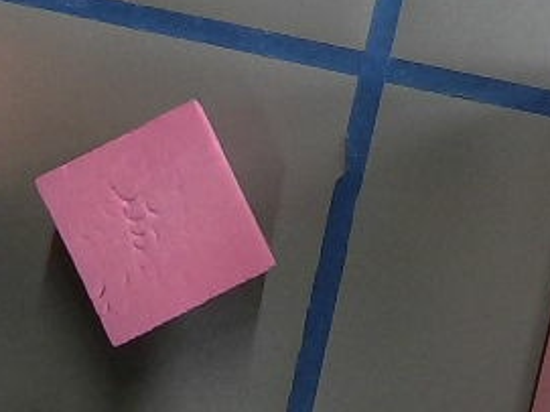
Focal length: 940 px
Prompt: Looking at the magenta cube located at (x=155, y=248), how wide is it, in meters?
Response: 0.059 meters

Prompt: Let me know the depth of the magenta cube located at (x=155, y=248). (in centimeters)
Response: 30.8 centimeters

